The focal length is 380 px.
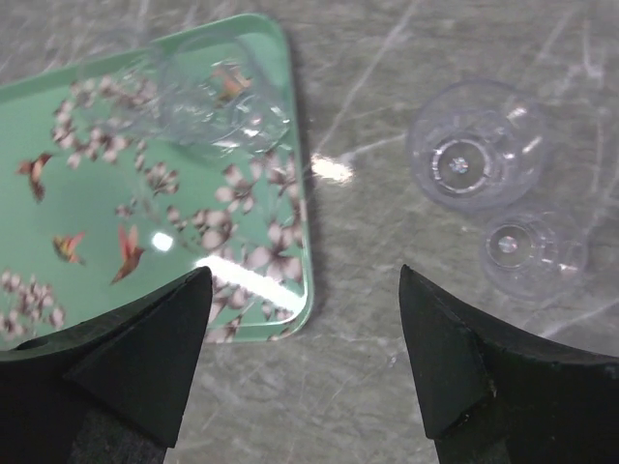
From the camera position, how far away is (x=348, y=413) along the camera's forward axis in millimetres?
351

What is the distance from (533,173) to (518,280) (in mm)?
88

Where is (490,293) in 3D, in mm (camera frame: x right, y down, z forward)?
(145, 53, 316)

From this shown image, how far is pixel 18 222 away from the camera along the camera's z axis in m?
0.456

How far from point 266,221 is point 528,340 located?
0.303 metres

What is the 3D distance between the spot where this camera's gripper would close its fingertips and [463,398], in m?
0.080

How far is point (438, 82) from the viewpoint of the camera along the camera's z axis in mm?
325

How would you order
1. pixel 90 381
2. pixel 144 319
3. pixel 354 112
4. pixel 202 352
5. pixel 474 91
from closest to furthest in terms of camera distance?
1. pixel 90 381
2. pixel 144 319
3. pixel 474 91
4. pixel 354 112
5. pixel 202 352

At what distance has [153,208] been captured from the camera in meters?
0.400

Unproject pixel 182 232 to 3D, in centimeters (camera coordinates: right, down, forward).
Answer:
(-13.8, 0.3, 39.1)

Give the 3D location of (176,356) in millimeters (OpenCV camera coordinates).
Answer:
(-41, 37, 112)

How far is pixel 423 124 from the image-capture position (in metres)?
0.329

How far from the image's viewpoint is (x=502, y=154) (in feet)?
1.023

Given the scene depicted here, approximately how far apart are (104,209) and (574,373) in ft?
1.504

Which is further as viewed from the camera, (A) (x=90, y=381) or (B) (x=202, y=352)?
(B) (x=202, y=352)

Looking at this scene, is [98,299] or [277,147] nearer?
[277,147]

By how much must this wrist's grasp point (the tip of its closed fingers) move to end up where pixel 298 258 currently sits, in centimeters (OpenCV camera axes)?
(-1.2, 0.8, 20.8)

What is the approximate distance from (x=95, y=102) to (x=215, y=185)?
18.0 centimetres

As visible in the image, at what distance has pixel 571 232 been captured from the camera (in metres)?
0.299

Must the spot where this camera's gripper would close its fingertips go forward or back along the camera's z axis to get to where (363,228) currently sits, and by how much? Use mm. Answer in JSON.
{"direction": "forward", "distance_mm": 195}

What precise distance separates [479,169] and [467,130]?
0.112 ft

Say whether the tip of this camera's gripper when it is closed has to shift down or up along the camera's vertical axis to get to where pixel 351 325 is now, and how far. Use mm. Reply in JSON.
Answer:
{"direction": "down", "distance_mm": 69}

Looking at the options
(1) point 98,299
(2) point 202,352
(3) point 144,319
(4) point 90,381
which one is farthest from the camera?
(1) point 98,299

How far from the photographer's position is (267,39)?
1.188ft

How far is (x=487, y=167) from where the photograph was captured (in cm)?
31.5

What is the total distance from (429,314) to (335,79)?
0.293 metres

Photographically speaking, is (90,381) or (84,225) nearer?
(90,381)
